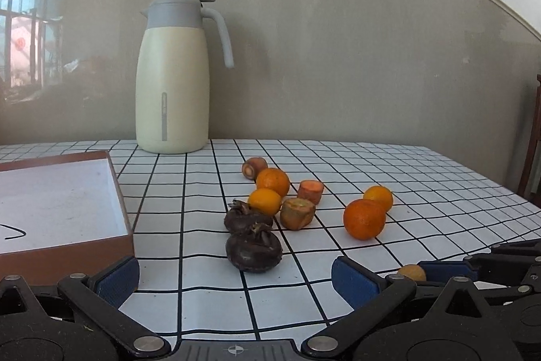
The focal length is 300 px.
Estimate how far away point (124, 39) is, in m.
0.535
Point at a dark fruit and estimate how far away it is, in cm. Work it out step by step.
Pixel: (257, 250)
Endpoints: (230, 261), (278, 239)
Size in the image = sqrt((278 - 230)^2 + (261 - 239)^2) = 53 px
True size ≈ 4.1 cm
Depth = focal length * true size / size in the image = 300 * 4.1 / 53 = 23.2 cm
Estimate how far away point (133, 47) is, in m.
0.544
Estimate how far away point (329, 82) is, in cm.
62.2
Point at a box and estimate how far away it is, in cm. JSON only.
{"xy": [41, 219], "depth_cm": 26.2}
